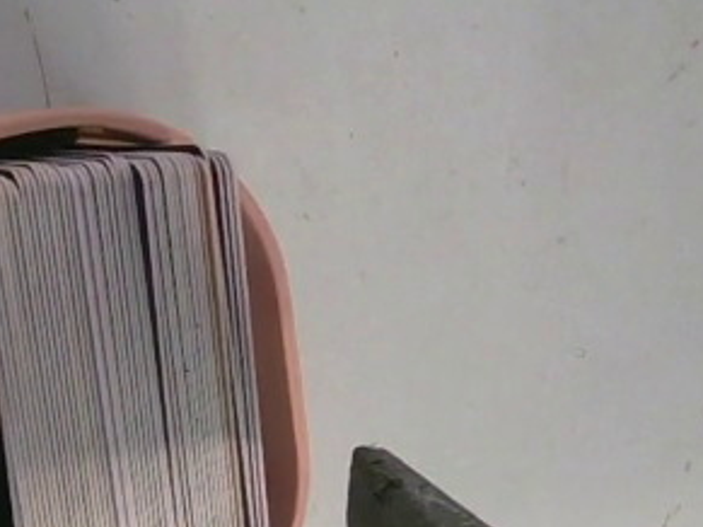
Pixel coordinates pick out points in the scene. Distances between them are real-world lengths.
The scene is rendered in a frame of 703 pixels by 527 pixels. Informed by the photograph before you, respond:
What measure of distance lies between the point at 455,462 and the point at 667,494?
79mm

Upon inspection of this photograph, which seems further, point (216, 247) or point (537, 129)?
point (537, 129)

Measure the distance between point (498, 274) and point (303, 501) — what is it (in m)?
0.073

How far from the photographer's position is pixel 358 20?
0.737ft

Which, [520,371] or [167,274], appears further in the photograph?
[520,371]

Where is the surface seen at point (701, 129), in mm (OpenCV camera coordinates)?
(87, -33, 288)

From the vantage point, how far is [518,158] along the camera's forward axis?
25.5 centimetres

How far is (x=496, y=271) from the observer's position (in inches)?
10.11

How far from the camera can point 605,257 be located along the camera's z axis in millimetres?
276

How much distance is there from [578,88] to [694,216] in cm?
5.5

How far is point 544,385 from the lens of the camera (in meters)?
0.271

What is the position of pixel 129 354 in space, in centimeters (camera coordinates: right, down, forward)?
(-3.1, 1.3, 14.1)

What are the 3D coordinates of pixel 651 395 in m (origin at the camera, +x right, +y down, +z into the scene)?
(0.078, 0.036, 0.294)

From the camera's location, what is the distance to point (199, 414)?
14.8cm

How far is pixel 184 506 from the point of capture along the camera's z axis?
0.149 meters

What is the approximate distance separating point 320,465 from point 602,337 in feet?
0.284

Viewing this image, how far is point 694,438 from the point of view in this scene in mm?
307

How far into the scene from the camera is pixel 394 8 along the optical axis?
0.229m

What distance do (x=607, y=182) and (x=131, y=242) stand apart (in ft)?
0.528
